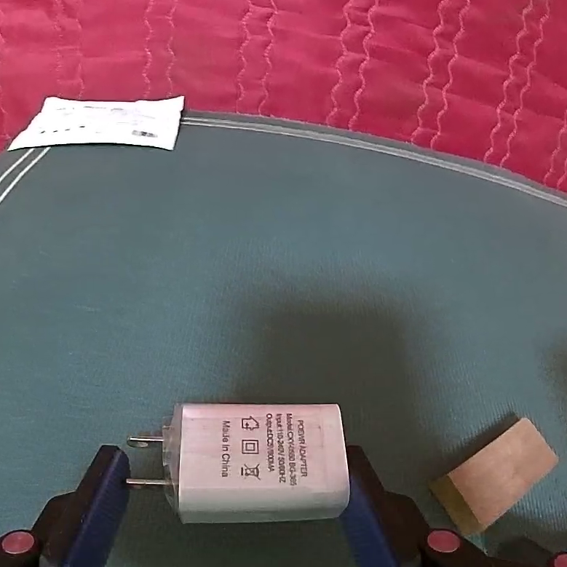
To shift a zoomed-in viewing window from the white paper slip over to the plain wooden block at column 496, row 477, would the window move right or left?
=> right
If the plain wooden block at column 496, row 477 and the white paper slip exchange spots in this image, where does the white paper slip sit relative to the plain wooden block at column 496, row 477, right or left?
=> right
To make 'the plain wooden block at column 496, row 477 is ___ the camera than the white paper slip' false, which would you put in the blank, farther from or closer to?
=> farther from
A shout from the camera bounces off each object. Which of the plain wooden block at column 496, row 477 or the white paper slip sends its echo back slower?
=> the white paper slip
